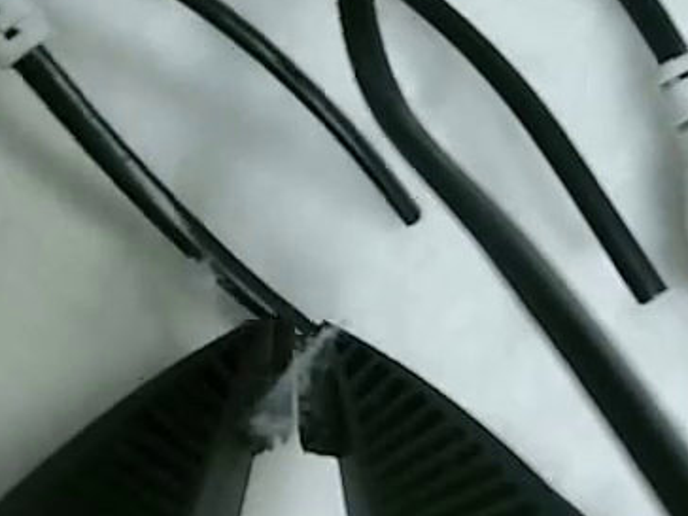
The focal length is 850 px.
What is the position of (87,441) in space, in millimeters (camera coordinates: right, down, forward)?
(-30, 22, 101)

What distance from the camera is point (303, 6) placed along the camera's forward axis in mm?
137

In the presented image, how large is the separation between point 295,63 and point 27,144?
0.145 feet

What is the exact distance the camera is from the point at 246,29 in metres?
0.131

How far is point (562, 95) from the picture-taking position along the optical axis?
0.139 m

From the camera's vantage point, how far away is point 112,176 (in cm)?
12.4

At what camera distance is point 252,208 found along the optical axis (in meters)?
0.135

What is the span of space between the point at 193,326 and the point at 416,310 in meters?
0.035

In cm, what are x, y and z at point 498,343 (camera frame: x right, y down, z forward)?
(2.5, 1.4, 13.7)

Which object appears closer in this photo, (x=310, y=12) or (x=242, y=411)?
(x=242, y=411)

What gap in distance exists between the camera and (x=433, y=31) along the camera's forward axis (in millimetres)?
138

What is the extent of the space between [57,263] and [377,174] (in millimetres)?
52

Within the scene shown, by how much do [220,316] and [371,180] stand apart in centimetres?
3.2

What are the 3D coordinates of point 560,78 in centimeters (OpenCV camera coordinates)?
(3.6, -3.0, 13.9)

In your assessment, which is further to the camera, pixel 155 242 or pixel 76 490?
pixel 155 242

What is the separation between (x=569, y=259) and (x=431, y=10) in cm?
4.6

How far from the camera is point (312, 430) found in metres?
0.120

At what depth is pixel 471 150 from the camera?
0.452 feet

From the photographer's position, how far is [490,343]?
0.137 metres

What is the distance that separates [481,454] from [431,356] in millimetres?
36

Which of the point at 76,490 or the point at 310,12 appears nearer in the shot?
the point at 76,490
